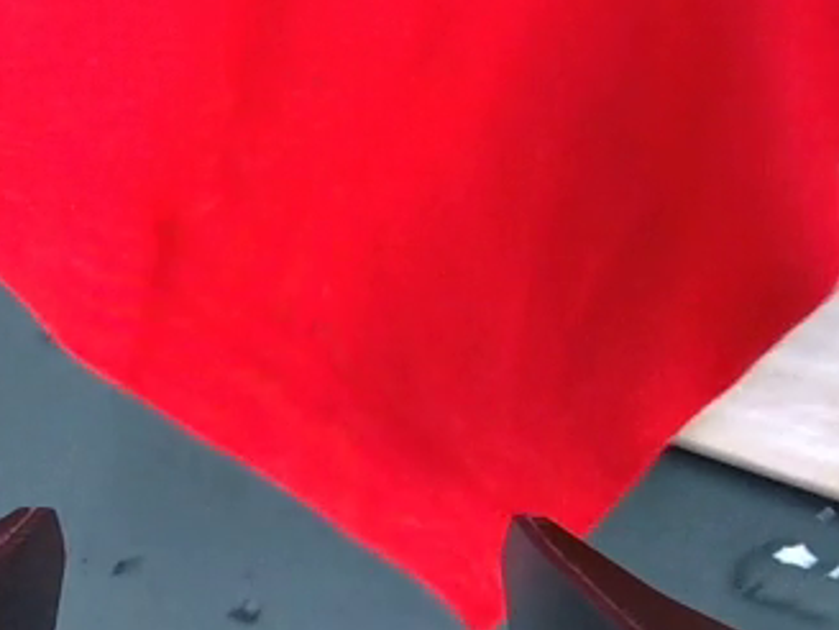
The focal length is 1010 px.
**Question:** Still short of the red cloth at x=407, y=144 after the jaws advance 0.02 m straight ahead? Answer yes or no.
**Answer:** yes

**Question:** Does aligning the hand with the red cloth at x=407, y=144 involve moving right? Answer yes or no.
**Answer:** yes

